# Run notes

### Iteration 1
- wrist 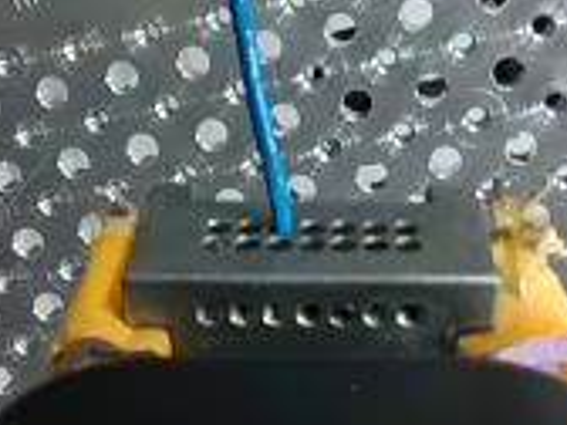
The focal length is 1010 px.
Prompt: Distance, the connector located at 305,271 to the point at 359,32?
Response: Around 0.154 m.

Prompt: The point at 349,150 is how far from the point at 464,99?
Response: Around 0.033 m.

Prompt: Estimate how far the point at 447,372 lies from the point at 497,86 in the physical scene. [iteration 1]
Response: Around 0.184 m.

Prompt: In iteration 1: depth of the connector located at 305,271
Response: Around 0.118 m.


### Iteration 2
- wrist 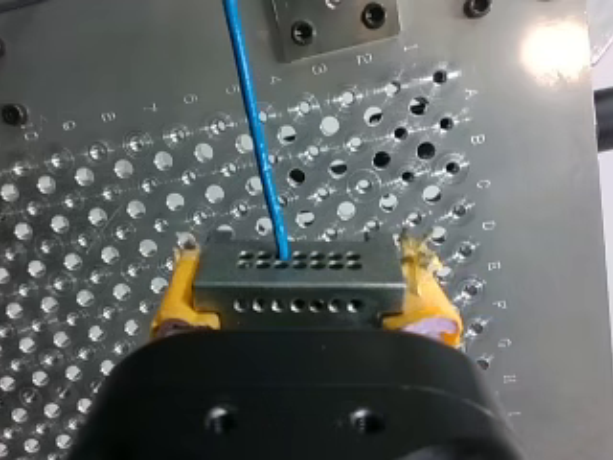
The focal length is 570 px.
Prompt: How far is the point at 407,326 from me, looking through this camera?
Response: Around 0.117 m.


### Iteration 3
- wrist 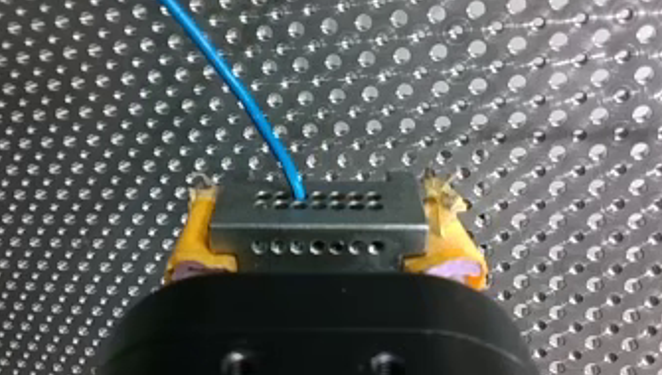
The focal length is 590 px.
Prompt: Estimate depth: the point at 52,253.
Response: Around 0.466 m.


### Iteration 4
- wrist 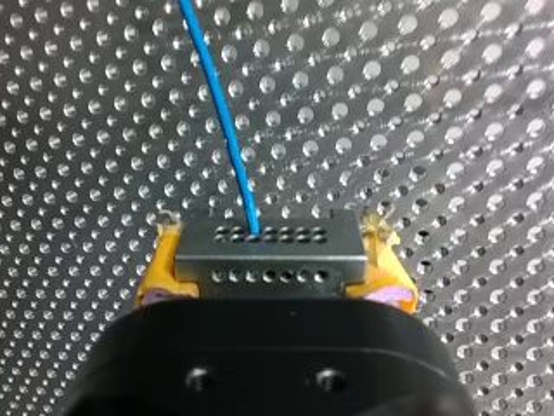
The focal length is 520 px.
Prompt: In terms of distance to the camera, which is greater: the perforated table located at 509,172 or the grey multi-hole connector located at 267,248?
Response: The perforated table.

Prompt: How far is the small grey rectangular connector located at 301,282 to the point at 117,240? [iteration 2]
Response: Around 0.192 m.

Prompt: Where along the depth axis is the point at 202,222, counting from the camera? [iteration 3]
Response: Around 0.125 m.

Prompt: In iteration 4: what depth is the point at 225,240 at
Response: Around 0.122 m.

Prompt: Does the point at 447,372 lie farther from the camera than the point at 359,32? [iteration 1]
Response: Nope.

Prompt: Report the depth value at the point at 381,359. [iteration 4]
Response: Around 0.077 m.

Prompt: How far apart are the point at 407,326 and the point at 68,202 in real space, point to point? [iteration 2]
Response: Around 0.218 m.

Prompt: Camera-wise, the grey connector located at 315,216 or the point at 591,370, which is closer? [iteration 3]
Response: The grey connector located at 315,216.

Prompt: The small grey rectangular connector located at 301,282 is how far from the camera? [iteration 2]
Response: Around 0.117 m.

